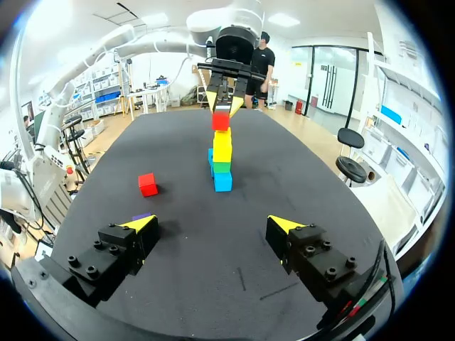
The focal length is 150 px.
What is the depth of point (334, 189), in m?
0.286
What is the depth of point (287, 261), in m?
0.067
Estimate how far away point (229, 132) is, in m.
0.286
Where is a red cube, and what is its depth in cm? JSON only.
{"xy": [147, 185], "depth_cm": 24.6}
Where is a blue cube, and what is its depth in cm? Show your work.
Position in the image: (223, 179)
Opposite edges: (214, 182), (232, 182)
Size in the image = 232 - 214 = 18 px
Actual size ~ 3.2 cm
Depth = focal length * actual size / size in the image = 150 * 3.2 / 18 = 26.7 cm
